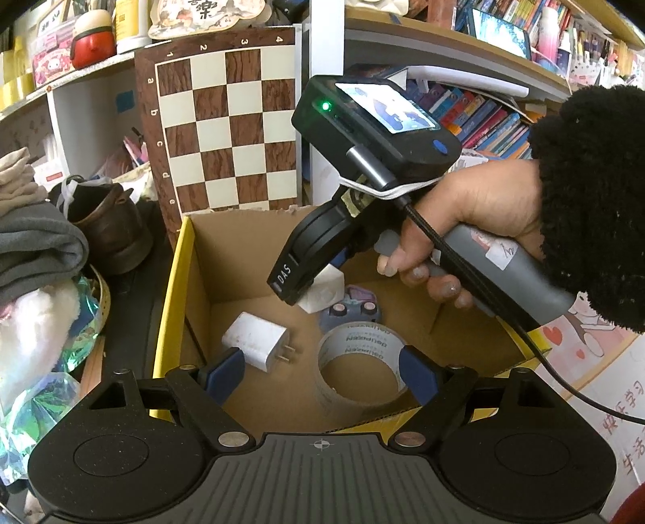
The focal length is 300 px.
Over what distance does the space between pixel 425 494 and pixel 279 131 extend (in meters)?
0.283

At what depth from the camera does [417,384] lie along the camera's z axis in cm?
11.1

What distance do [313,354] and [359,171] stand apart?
7.86 inches

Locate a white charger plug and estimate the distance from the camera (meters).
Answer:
[256, 337], 0.265 meters

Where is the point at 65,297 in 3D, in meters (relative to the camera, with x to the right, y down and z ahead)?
(-0.245, 0.017, 0.207)

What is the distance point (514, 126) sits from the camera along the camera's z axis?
475 mm

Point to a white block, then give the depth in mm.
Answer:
[325,290], 242 mm

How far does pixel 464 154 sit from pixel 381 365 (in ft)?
1.294

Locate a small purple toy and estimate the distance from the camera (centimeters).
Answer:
(355, 308), 27.8 centimeters

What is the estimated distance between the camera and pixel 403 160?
4.55 inches

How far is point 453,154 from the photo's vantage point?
14.3 cm

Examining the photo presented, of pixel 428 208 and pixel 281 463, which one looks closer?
pixel 281 463

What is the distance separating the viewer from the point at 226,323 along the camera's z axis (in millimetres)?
309

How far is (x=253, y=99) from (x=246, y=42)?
0.055 metres

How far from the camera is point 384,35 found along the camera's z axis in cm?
36.6

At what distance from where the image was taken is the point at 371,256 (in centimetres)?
33.8

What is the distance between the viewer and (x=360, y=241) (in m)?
0.178

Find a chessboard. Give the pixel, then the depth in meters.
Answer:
(226,133), 0.242 meters

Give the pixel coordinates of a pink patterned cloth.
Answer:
(585, 347)

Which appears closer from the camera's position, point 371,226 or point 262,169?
point 371,226

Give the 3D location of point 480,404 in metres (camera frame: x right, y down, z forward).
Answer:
(0.051, 0.041, 0.082)

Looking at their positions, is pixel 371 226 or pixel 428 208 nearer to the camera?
pixel 428 208

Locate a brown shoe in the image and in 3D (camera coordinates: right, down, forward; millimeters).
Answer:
(109, 225), at (-224, -56, 255)
